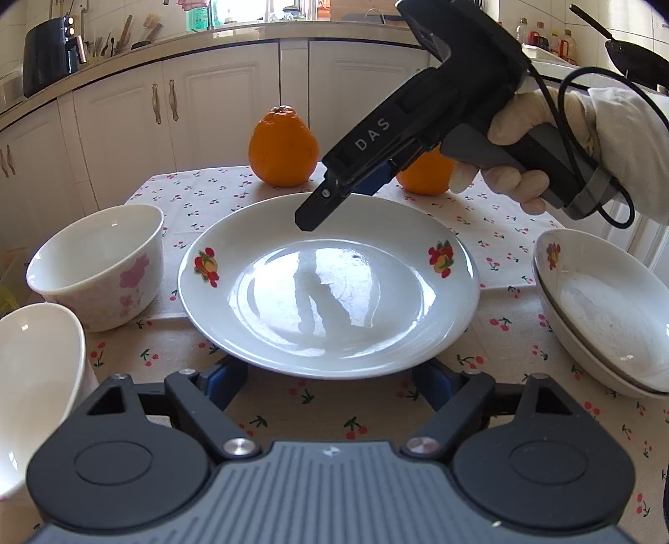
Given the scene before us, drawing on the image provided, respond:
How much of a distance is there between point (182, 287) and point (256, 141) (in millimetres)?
218

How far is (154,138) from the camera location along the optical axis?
2.709 ft

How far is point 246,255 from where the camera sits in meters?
0.219

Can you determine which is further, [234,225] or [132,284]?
[234,225]

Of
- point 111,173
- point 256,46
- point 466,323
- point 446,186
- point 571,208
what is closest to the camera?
point 466,323

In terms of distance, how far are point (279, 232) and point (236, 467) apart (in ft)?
0.664

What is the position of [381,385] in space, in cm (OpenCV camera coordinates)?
(2.6, 5.3, 15.2)

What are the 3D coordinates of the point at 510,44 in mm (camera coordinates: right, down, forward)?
(88, -117, 100)

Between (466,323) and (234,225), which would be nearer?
(466,323)

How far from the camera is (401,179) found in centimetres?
33.9

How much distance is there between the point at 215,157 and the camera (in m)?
0.912

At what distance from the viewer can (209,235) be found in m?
0.204

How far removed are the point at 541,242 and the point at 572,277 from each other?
5.4cm

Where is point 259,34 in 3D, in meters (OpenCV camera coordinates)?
(-0.202, -0.691, 0.655)

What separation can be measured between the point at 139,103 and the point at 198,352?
3.272 ft

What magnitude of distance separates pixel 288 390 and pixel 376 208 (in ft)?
0.515

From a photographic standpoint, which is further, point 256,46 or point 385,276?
point 256,46

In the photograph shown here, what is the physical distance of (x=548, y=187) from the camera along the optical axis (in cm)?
15.8

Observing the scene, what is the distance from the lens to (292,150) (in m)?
0.311

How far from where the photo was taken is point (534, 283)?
0.218 meters

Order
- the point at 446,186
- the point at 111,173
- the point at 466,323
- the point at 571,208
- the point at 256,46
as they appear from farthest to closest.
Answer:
the point at 111,173, the point at 256,46, the point at 446,186, the point at 571,208, the point at 466,323

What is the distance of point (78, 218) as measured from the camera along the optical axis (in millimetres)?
929
